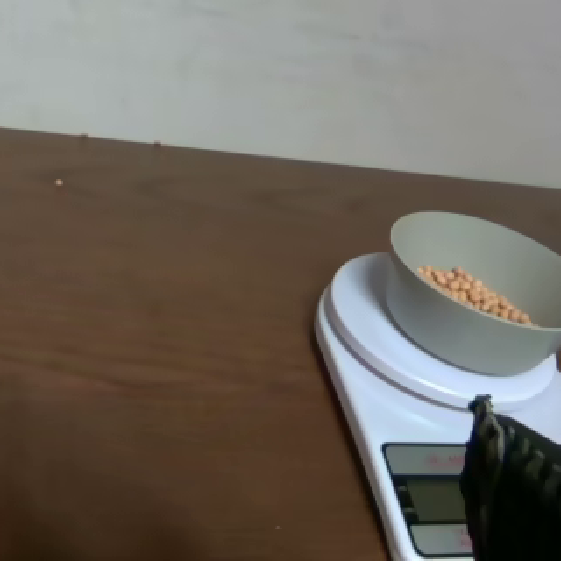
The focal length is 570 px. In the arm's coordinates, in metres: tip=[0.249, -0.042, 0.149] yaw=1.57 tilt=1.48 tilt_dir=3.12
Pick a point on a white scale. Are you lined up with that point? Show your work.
White scale: at (405, 393)
Spot straight below the gripper: below the image
Offset right in the image ≈ 0.131 m
Offset up in the image ≈ 0.161 m
Image right, in the arm's axes = (cos(yaw), sin(yaw)) = (cos(1.57), sin(1.57)) = (0.001, 1.000)
Image up, in the arm's axes = (-sin(yaw), cos(yaw)) = (-1.000, 0.001)
Move = offset right × image right + offset up × image up = 0.131 × (0.001, 1.000) + 0.161 × (-1.000, 0.001) = (-0.161, 0.131) m
Goal = tip + move = (0.249, -0.042) + (-0.161, 0.131) = (0.088, 0.089) m
Distance to move = √((-0.161)² + 0.131²) = 0.208 m
Lined up (within 0.02 m)? 0.208 ≥ 0.02, so no
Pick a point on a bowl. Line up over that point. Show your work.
Bowl: at (498, 347)
Spot straight below the gripper: below the image
Offset right in the image ≈ 0.167 m
Offset up in the image ≈ 0.161 m
Image right, in the arm's axes = (cos(yaw), sin(yaw)) = (cos(1.57), sin(1.57)) = (0.001, 1.000)
Image up, in the arm's axes = (-sin(yaw), cos(yaw)) = (-1.000, 0.001)
Move = offset right × image right + offset up × image up = 0.167 × (0.001, 1.000) + 0.161 × (-1.000, 0.001) = (-0.161, 0.167) m
Goal = tip + move = (0.249, -0.042) + (-0.161, 0.167) = (0.088, 0.125) m
Distance to move = √((-0.161)² + 0.167²) = 0.232 m
Already lined up (within 0.02 m)? 0.232 ≥ 0.02, so no
